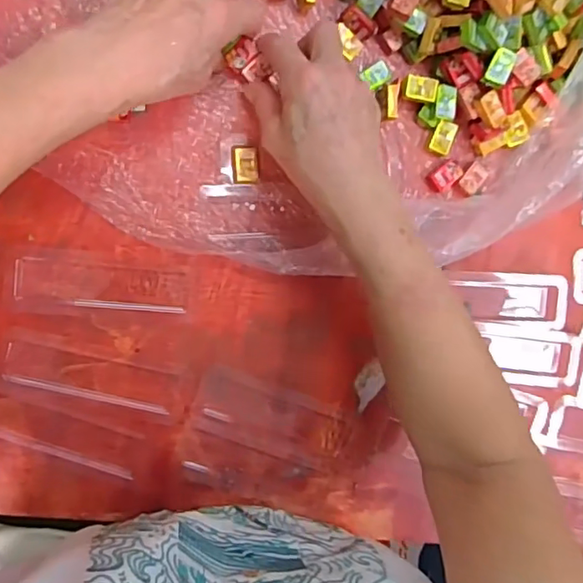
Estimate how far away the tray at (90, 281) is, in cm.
39.1
